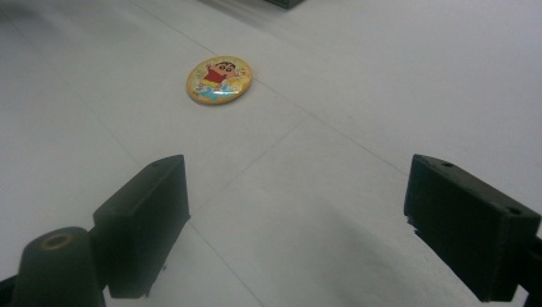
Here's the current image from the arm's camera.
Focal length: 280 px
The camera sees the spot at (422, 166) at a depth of 0.087 m.
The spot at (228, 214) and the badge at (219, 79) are 0.091 m apart.
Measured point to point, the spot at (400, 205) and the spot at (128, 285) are 0.119 m apart.
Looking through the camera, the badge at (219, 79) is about 0.181 m away.
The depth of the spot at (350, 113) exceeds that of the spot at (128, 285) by 0.103 m.
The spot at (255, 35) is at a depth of 0.221 m.
